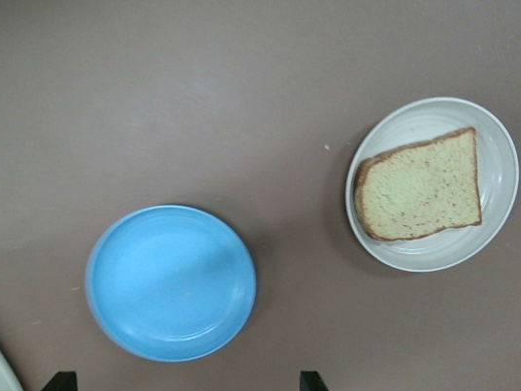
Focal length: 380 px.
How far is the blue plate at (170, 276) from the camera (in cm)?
45.2
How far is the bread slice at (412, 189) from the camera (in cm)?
43.8
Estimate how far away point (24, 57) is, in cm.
41.0
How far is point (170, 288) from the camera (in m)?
0.469
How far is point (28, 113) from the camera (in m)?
0.423
